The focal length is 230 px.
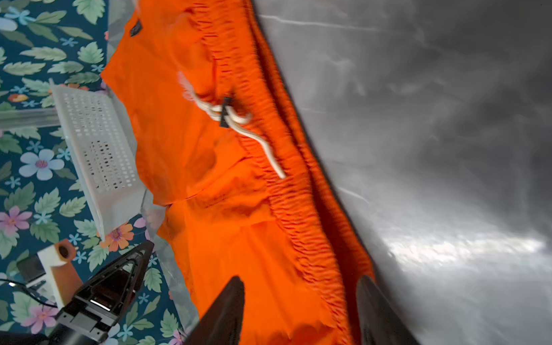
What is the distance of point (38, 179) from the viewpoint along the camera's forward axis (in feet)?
2.376

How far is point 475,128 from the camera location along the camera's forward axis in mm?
95

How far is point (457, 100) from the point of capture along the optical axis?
0.317 feet

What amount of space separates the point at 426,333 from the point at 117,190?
2.022ft

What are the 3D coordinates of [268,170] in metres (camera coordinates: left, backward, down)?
(0.005, -0.193, -0.002)

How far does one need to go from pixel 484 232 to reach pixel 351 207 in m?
0.073

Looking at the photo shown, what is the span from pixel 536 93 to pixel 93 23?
731 mm

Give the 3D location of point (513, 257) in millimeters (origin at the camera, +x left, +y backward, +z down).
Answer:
(-112, -98, 38)

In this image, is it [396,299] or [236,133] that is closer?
[396,299]

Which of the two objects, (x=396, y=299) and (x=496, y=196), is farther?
(x=396, y=299)

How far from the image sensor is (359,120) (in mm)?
135

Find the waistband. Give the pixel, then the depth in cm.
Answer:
[295, 215], 17.4 cm

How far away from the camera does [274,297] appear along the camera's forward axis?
262 mm

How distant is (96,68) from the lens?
64.6cm

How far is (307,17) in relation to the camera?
0.142 meters

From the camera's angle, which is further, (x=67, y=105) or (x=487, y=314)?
(x=67, y=105)

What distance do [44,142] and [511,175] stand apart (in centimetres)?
104.3

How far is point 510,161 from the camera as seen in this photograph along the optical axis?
0.089 meters
